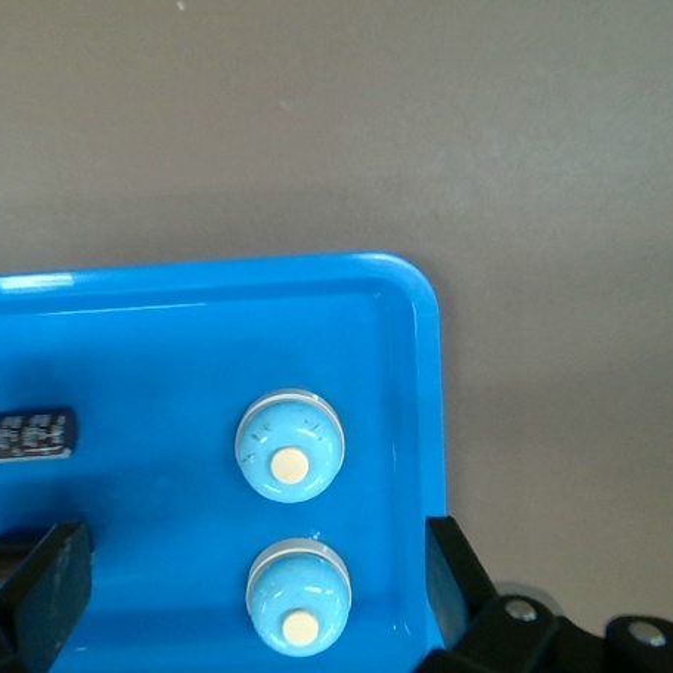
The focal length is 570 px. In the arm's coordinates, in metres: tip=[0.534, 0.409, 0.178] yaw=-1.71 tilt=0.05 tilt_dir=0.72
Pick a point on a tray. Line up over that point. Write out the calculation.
Tray: pixel (160, 349)
Going straight down, the gripper lands at: (282, 402)
Offset right in the picture ≈ -0.074 m
Offset up in the picture ≈ 0.029 m
Picture right, in the arm's axes = (cos(yaw), sin(yaw)) = (cos(-1.71), sin(-1.71)) = (-0.139, -0.990)
Picture up, in the arm's axes = (-sin(yaw), cos(yaw)) = (0.990, -0.139)
Move = offset right · picture right + offset up · picture up = -0.074 · (-0.139, -0.990) + 0.029 · (0.990, -0.139) = (0.039, 0.069) m
Goal = tip + move = (0.534, 0.409) + (0.039, 0.069) = (0.573, 0.478) m
Length of the move = √(0.039² + 0.069²) = 0.079 m
Lined up before moving (within 0.02 m)? 0.079 ≥ 0.02, so no
